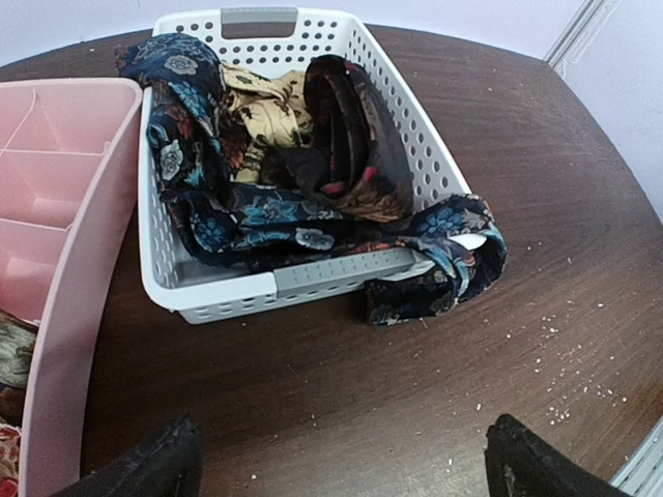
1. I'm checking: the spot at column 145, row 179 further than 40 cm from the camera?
No.
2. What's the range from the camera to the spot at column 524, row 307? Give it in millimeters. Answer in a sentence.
The camera sees the spot at column 524, row 307 at a depth of 303 mm.
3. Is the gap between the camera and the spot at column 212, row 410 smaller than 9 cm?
No.
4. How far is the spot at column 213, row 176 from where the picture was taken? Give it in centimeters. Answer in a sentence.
The spot at column 213, row 176 has a depth from the camera of 24 cm.
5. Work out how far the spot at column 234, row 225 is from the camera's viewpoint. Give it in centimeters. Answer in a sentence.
The camera sees the spot at column 234, row 225 at a depth of 23 cm.
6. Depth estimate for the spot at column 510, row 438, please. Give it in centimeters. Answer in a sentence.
The distance from the camera to the spot at column 510, row 438 is 8 cm.
